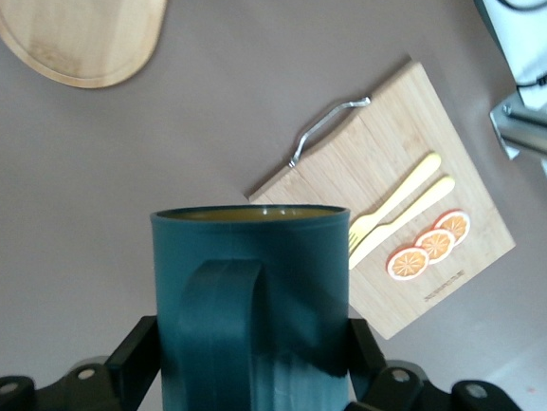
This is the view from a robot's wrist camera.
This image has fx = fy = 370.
How far away does the cup at pixel (252, 308) sit from the point where this was shot in centimeters? Number only.

9.5

